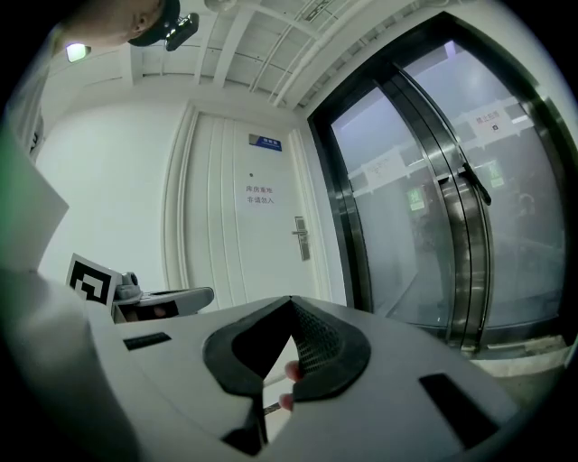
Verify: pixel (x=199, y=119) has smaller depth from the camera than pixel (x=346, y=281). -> yes
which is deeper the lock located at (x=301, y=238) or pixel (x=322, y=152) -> pixel (x=322, y=152)
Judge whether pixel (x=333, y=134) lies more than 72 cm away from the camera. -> yes
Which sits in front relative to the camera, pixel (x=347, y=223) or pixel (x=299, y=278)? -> pixel (x=299, y=278)
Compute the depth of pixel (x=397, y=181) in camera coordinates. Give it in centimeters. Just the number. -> 80.0
